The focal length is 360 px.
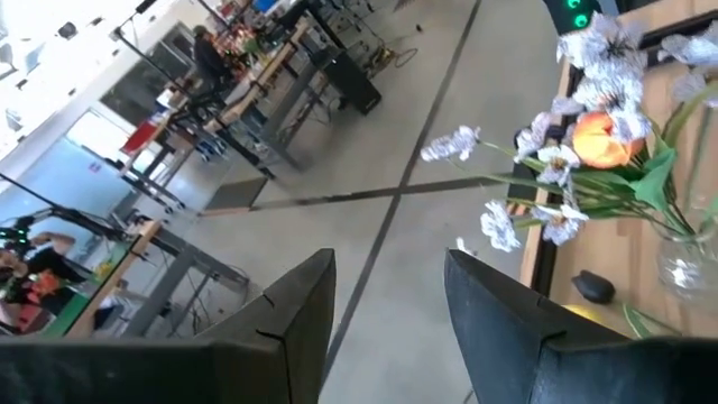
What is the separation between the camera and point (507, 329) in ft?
0.229

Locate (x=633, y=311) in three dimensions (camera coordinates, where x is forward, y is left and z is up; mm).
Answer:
(409, -309, -121)

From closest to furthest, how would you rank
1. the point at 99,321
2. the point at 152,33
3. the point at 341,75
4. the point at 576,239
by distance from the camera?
the point at 576,239 → the point at 99,321 → the point at 341,75 → the point at 152,33

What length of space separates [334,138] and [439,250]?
2101mm

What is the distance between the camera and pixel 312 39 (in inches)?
146.97

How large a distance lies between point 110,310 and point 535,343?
3293 mm

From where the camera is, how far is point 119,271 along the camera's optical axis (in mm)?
2472

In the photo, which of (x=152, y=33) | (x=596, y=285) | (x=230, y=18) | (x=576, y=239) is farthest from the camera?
(x=152, y=33)

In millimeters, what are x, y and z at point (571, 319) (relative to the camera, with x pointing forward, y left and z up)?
(65, -38, -21)

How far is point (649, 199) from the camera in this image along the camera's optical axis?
265 millimetres

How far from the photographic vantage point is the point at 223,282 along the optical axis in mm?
3131

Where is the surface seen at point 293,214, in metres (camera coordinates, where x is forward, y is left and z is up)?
(3.227, 0.603, -0.085)

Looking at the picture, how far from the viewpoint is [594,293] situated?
426 mm

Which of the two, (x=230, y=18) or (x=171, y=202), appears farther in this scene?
(x=171, y=202)

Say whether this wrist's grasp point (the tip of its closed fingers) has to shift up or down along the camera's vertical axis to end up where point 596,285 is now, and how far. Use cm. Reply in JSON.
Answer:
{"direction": "down", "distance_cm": 7.6}

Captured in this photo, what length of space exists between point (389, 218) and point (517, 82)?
1.187m

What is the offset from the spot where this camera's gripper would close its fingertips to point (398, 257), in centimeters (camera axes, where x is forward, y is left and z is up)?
(192.1, -19.8, -27.2)

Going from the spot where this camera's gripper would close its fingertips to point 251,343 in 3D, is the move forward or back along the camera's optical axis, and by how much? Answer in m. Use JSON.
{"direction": "back", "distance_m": 0.053}

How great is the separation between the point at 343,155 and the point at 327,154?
0.955ft

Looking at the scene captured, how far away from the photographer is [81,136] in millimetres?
4109

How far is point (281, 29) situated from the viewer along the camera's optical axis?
3.753 m

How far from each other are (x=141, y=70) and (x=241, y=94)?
6.412 feet

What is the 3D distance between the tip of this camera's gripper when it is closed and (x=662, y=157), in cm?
22.0

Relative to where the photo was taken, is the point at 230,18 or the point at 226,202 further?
the point at 226,202

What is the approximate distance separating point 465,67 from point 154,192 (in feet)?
12.961

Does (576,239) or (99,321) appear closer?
(576,239)

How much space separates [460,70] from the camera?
2.863 metres
